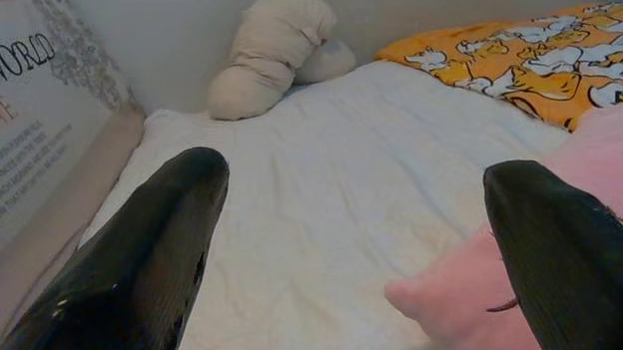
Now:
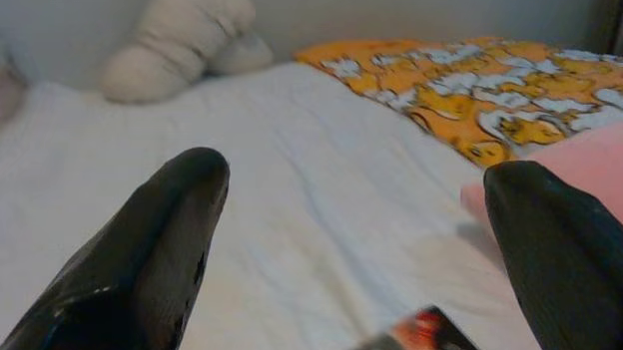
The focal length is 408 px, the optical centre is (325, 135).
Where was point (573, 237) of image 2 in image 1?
on the gripper
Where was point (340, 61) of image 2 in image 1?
[425, 54]
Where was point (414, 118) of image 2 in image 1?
[516, 103]
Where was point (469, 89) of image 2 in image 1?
[573, 65]
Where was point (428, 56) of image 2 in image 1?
[518, 35]
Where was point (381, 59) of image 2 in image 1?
[467, 46]
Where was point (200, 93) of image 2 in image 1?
[294, 102]
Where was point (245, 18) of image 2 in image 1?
[327, 25]
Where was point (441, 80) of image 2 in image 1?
[538, 59]
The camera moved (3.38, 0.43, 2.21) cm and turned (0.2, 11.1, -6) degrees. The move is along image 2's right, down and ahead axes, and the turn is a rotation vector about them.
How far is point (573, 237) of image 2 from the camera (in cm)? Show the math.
In image 1: it moves with the camera, so can't triangulate
Depth ≈ 6.8 cm
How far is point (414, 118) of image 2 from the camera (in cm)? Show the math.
In image 1: (516, 103)
Lens distortion: small
With the camera's turn undone = (516, 103) rotated by (-0.2, -11.1, 6) degrees = (429, 121)
Parallax in x = 429 − 414 = 15 px
Pixels from centre = 429 − 325 = 104 px
Depth = (focal length × move right − pixels from centre × move ahead) / parallax = (408 × 3.38 − 104 × 2.21) / 15 = (1379.04 − 229.84) / 15 = 1149.2 / 15 = 76.6 cm
